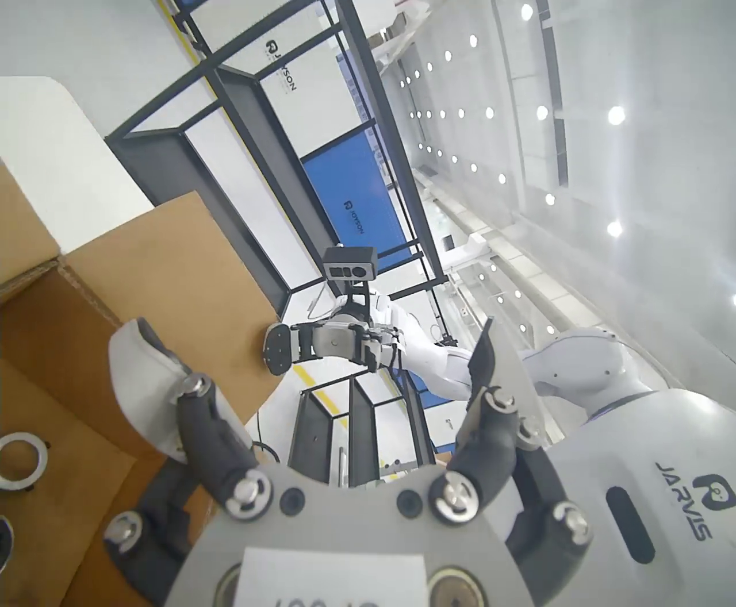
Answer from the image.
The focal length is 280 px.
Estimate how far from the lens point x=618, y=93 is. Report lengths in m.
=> Depth: 3.004 m.
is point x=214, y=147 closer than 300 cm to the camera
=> yes
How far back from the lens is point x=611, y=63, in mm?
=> Its depth is about 2893 mm.
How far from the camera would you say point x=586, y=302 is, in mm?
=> Roughly 4774 mm.
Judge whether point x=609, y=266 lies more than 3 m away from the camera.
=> yes
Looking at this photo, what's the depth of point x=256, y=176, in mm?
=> 2670 mm, roughly.
